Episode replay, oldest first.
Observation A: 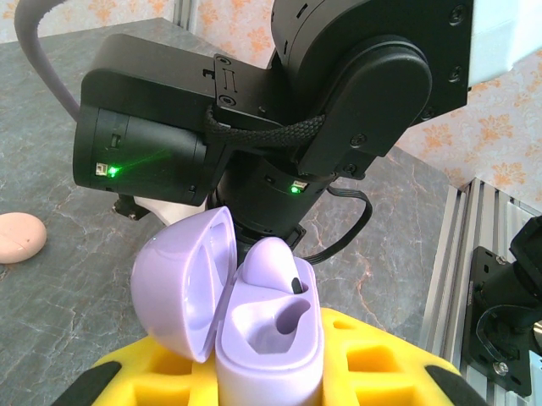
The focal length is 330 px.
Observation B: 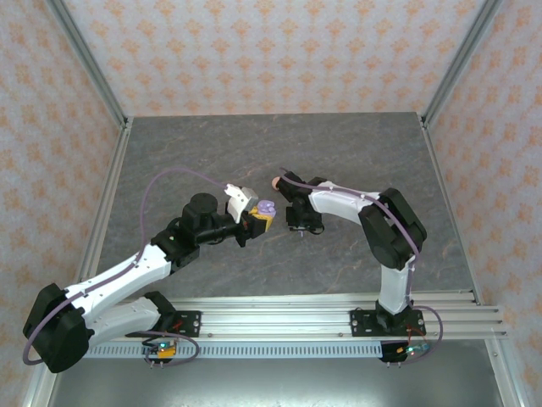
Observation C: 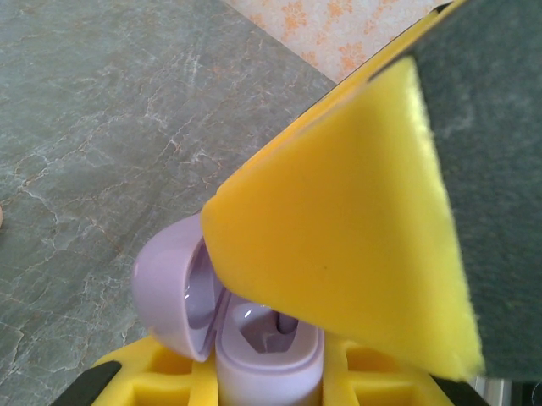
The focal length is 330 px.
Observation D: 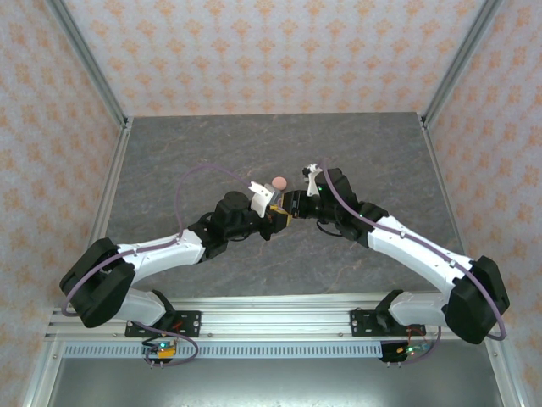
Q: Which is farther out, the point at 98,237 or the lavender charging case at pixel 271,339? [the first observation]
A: the point at 98,237
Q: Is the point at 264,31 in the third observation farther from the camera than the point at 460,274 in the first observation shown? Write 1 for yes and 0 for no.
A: 1
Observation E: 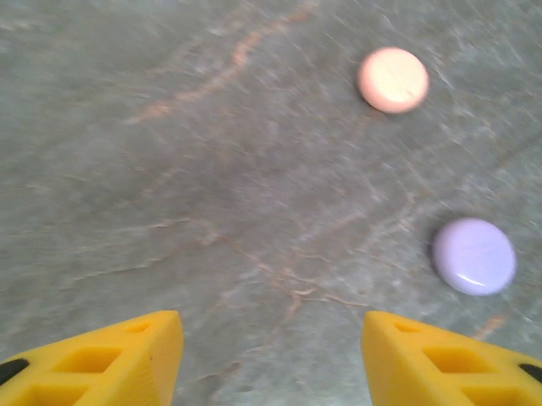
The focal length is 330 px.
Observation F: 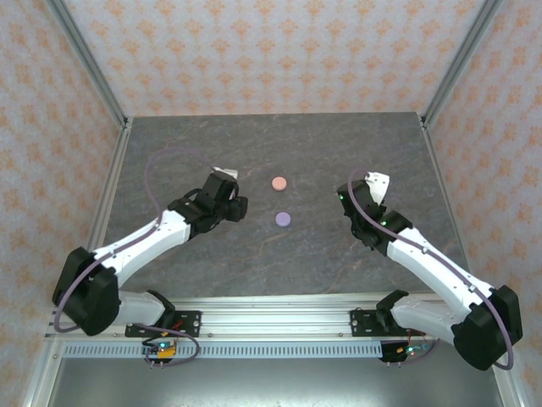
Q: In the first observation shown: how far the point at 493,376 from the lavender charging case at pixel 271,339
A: 39.4 cm
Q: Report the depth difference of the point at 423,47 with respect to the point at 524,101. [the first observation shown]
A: -43.0 cm
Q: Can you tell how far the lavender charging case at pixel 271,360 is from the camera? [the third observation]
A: 5.7 cm
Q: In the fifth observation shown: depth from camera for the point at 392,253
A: 22.4 cm
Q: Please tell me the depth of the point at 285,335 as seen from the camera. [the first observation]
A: 7.0 cm
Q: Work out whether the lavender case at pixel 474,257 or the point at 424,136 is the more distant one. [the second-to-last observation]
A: the point at 424,136
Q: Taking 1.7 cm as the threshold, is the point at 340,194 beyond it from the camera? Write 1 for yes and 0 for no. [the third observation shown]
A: 1
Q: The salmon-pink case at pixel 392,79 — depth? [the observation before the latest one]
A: 23.3 cm
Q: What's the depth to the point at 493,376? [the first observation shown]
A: 34.5 cm
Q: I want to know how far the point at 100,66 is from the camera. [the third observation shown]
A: 38.1 cm
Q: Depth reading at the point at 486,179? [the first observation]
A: 63.6 cm
